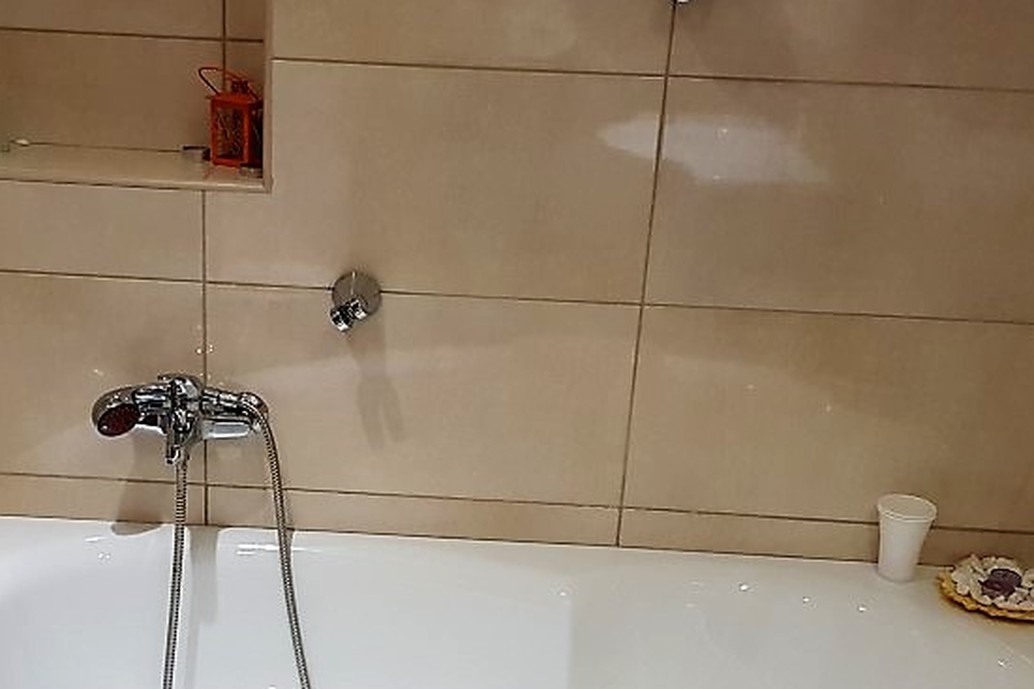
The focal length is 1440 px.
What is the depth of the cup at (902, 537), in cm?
200.1
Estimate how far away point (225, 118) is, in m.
1.983
